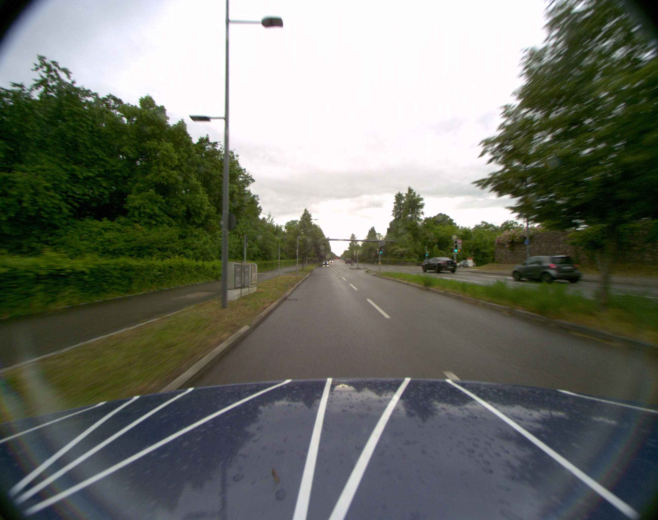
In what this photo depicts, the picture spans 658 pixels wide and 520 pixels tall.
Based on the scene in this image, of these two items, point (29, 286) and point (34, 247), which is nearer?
point (29, 286)

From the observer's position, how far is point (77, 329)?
539cm

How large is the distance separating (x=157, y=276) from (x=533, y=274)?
19.9m

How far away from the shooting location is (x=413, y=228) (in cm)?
6076

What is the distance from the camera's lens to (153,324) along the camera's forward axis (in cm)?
590

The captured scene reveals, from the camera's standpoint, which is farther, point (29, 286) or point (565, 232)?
point (29, 286)

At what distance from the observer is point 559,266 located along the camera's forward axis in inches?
472

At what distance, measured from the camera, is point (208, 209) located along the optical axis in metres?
20.4

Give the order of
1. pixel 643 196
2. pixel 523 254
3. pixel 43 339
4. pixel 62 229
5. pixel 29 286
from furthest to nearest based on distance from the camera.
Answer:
1. pixel 523 254
2. pixel 62 229
3. pixel 29 286
4. pixel 43 339
5. pixel 643 196

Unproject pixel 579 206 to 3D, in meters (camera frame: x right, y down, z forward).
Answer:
(4.58, -1.03, 4.25)

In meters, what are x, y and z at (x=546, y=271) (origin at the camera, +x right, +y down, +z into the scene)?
(11.64, 0.49, 12.46)

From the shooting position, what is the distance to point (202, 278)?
50.0ft

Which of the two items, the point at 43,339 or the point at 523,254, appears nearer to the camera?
the point at 43,339

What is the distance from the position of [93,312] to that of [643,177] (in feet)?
44.2

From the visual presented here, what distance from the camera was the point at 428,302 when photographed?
8.84 m

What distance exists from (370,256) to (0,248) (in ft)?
228

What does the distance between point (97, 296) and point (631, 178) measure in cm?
1463

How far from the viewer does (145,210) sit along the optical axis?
54.9 ft

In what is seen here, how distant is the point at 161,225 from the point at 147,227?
107cm

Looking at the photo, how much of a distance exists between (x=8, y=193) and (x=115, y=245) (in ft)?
15.6

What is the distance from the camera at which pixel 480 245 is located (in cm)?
4753

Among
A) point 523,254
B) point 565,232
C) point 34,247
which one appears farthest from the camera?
point 523,254

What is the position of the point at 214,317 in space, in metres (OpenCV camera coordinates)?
(-3.35, 1.58, 6.68)
